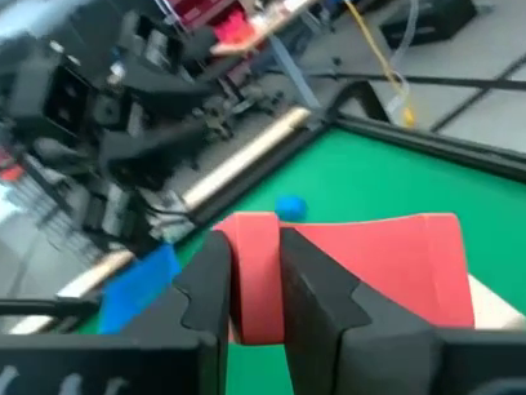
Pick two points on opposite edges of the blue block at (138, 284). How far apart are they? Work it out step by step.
Actual span ≈ 12.3 cm
Opposite edges: (100, 319), (175, 253)
Span in pixels = √((175 − 100)² + (319 − 253)²) = 100 px
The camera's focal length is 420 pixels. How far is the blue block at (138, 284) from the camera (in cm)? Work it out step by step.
Depth = focal length × actual span ÷ span in pixels = 420 × 12.3 ÷ 100 = 51.7 cm
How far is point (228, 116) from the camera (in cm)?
357.7
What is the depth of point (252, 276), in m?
0.089
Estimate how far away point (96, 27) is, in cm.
405.2
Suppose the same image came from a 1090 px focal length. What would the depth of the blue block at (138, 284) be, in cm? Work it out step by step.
Depth = focal length × actual span ÷ span in pixels = 1090 × 12.3 ÷ 100 = 134.1 cm
